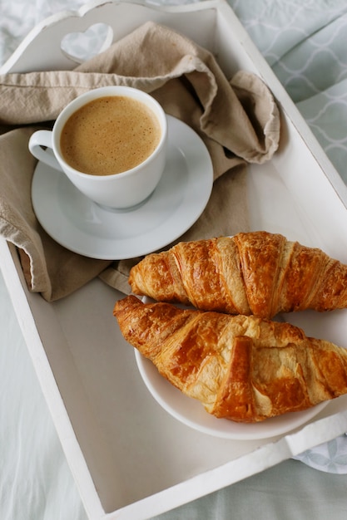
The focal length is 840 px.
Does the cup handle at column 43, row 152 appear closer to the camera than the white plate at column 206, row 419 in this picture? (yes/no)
No
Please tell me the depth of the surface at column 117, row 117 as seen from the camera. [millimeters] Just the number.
728
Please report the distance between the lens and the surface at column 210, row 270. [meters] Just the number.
0.647
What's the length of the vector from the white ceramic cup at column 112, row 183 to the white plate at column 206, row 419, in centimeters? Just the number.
20.6
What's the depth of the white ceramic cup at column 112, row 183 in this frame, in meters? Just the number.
0.685
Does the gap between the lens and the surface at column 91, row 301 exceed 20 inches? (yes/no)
Yes
